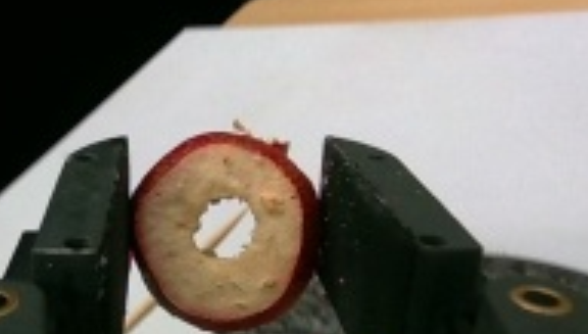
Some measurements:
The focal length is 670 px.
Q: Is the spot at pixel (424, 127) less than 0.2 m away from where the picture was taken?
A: no
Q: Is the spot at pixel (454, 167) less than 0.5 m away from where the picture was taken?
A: yes
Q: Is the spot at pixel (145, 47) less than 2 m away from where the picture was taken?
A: yes
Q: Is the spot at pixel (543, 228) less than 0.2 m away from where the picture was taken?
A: no
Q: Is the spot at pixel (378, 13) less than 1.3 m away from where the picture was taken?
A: yes
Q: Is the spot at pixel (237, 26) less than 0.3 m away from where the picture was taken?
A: no
